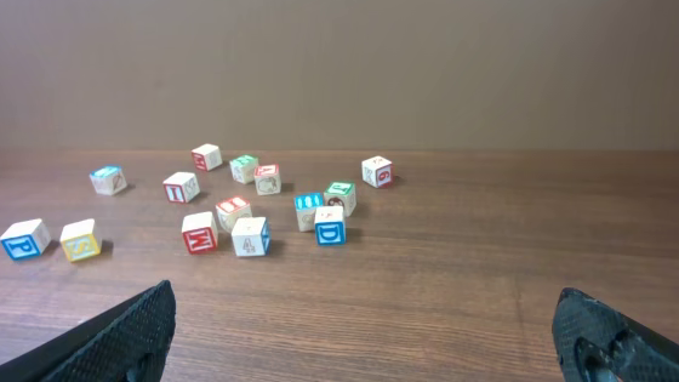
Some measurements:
- The yellow-edged cube — depth? A rough figure will do.
- 0.42 metres
- If you want to line up with the yellow-edged cube, is it a left or a right move?
- left
